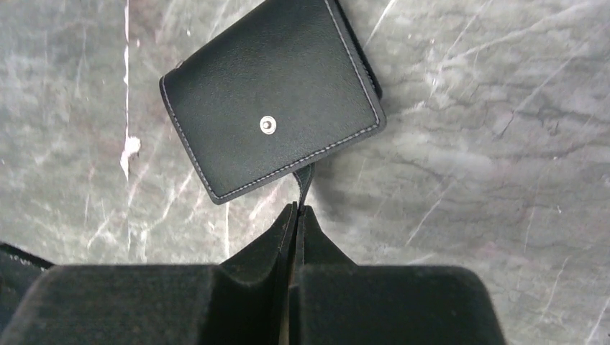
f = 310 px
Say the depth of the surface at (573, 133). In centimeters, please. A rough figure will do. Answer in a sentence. The z-distance from the camera to the surface at (573, 133) is 14 cm.
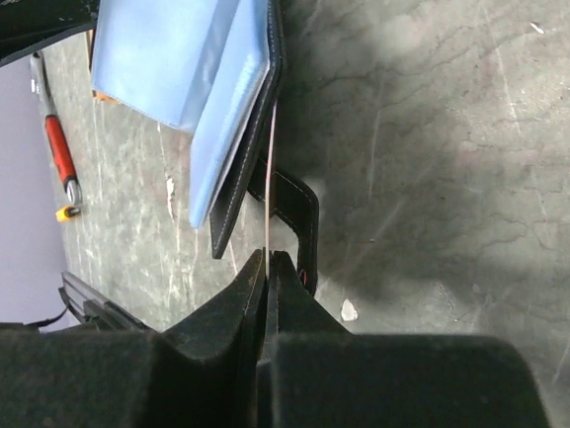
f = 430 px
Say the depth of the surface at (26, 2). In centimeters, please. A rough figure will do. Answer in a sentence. The z-distance from the camera to the surface at (26, 2) is 19 cm.
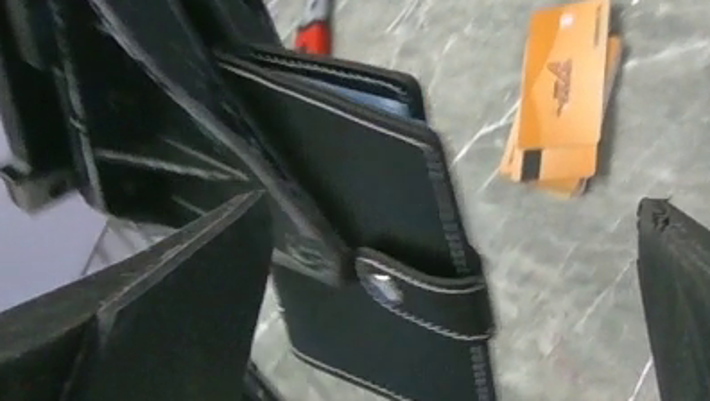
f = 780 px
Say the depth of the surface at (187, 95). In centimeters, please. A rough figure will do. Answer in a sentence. The z-distance from the camera to the surface at (187, 95) is 21 cm.
